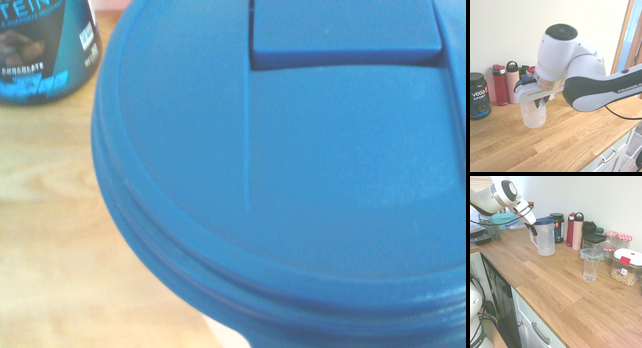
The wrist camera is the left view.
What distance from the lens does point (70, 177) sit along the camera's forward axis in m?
0.39

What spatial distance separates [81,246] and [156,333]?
0.303ft

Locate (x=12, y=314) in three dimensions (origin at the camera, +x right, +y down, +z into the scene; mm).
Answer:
(-161, 106, 325)

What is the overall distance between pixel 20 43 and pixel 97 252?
0.588 ft

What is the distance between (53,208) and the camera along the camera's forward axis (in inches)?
14.55

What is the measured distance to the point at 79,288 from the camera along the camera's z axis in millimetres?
338

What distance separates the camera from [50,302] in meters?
0.33

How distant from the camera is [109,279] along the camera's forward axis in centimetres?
34.3

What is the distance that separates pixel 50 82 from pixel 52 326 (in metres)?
0.21

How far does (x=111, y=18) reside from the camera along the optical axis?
0.49m

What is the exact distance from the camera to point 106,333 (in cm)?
32.4

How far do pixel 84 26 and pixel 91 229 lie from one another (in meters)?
0.18

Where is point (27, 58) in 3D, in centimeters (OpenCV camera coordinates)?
(-17.1, -9.3, 37.0)

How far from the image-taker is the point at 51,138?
0.41m

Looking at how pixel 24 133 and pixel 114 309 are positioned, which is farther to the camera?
pixel 24 133

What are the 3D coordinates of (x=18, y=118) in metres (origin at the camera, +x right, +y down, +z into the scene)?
(-0.200, -0.048, 0.415)

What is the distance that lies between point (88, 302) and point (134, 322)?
0.04m

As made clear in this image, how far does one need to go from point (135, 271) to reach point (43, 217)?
0.09m

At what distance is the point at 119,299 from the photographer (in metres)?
0.34

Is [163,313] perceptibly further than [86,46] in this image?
No

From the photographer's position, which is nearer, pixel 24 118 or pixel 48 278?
pixel 48 278
